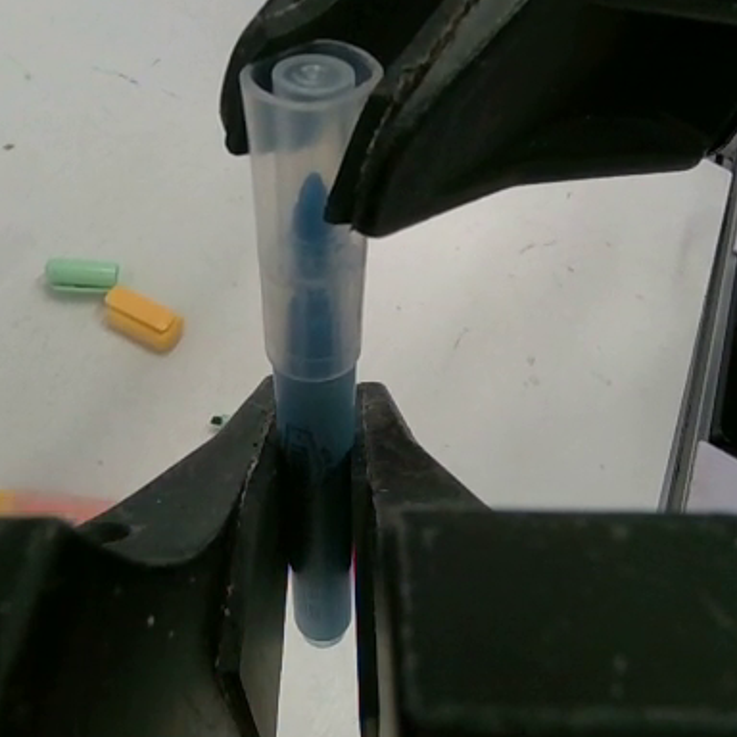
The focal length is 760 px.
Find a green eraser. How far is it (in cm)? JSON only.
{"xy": [68, 275], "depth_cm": 43.5}
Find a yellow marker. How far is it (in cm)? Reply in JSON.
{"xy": [131, 313], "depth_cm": 43.1}
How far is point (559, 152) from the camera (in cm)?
11.1
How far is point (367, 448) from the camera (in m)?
0.106
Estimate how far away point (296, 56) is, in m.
0.084
